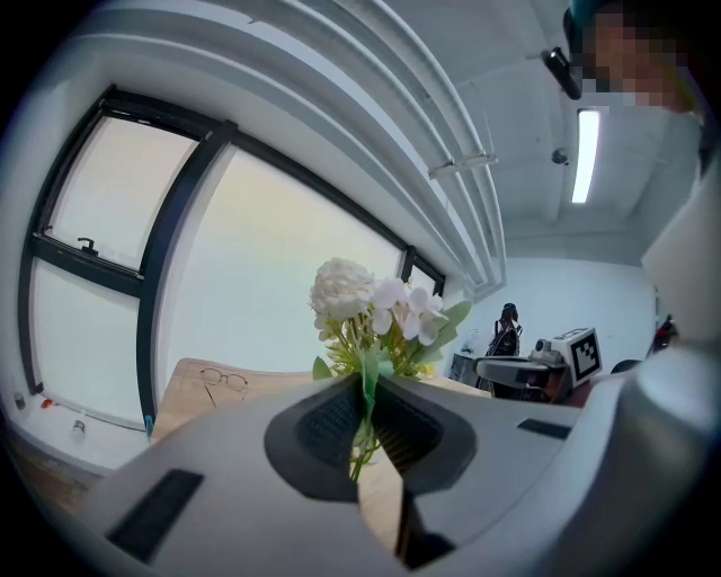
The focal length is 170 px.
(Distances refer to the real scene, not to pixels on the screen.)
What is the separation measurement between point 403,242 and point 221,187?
1.403 m

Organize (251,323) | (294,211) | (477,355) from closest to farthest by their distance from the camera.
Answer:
(251,323), (294,211), (477,355)

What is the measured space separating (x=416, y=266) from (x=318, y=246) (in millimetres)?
1076

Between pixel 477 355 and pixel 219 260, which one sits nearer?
pixel 219 260

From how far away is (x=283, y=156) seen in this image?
0.752 meters

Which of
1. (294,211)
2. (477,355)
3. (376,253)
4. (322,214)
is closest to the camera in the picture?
(294,211)

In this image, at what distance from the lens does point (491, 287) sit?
2.385 metres

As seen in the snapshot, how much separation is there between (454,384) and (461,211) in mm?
1228

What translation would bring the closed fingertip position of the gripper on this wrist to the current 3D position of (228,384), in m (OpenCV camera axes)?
(-0.402, 0.230, 0.278)

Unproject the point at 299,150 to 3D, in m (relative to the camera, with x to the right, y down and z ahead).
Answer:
(-0.324, -0.725, 0.712)

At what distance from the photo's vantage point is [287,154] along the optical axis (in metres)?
0.751

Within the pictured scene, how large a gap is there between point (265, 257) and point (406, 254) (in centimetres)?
120.2

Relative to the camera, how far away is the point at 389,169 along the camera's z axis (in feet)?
3.072

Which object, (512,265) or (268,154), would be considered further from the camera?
(512,265)

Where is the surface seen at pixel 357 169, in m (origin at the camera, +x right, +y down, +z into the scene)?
(-0.019, -0.635, 0.792)

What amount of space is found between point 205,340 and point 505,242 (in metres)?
3.848

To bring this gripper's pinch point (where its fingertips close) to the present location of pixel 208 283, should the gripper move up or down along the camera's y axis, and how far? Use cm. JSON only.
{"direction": "up", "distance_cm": 8.2}

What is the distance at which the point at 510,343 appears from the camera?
4.928 feet

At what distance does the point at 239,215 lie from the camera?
0.731 m

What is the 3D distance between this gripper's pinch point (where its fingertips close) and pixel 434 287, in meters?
2.137

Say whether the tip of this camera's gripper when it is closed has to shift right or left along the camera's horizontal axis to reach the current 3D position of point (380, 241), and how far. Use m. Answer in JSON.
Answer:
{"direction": "right", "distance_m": 0.150}

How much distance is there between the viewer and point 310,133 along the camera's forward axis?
0.601 metres

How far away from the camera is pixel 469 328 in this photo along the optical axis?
2433mm

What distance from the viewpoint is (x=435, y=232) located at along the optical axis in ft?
4.421

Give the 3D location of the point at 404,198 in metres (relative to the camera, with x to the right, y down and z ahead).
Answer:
(0.290, -0.603, 1.036)

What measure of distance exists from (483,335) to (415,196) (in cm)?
235.1

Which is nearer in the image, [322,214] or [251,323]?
[251,323]
